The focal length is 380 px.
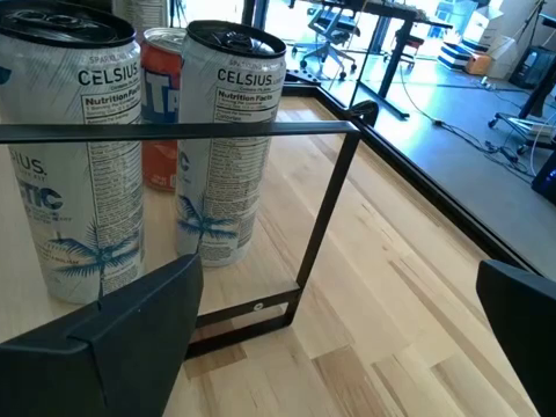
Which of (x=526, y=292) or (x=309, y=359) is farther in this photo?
(x=309, y=359)

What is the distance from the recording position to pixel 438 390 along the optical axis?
285 millimetres

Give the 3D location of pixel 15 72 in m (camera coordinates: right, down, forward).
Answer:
(-0.098, -0.051, 0.152)

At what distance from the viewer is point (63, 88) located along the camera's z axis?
0.154 metres

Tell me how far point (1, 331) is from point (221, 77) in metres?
0.184

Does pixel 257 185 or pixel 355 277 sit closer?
pixel 257 185

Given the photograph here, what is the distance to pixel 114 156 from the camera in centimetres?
18.1

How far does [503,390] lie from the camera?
29.3cm

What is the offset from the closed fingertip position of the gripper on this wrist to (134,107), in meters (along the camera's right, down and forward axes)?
(-0.085, -0.065, 0.071)

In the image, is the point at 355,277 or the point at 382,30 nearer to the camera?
the point at 355,277

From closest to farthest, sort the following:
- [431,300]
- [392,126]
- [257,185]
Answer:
[257,185]
[431,300]
[392,126]

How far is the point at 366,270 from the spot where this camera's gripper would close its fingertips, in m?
0.282

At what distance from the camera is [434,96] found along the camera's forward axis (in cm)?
375.2

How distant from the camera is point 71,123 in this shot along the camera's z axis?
16.2 cm

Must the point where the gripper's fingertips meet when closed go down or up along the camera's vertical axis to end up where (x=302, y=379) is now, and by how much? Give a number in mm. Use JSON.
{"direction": "down", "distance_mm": 106}

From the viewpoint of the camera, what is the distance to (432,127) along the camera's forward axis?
3.101 meters

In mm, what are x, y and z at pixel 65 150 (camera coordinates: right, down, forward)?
(-89, -25, 168)

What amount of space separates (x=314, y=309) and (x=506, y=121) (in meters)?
3.750

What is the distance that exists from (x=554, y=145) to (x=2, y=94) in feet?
12.168

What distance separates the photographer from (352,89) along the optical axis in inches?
130.27

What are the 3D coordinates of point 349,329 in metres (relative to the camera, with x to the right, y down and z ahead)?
(0.061, 0.103, 0.317)

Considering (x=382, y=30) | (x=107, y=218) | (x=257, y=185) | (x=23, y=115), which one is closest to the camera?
(x=23, y=115)

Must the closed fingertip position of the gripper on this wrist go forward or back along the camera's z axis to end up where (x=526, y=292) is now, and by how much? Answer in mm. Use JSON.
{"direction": "back", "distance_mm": 24}

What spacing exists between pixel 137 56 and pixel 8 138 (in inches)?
2.50

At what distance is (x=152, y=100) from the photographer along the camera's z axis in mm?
303

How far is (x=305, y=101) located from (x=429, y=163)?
2.101 meters

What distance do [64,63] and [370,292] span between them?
298 millimetres
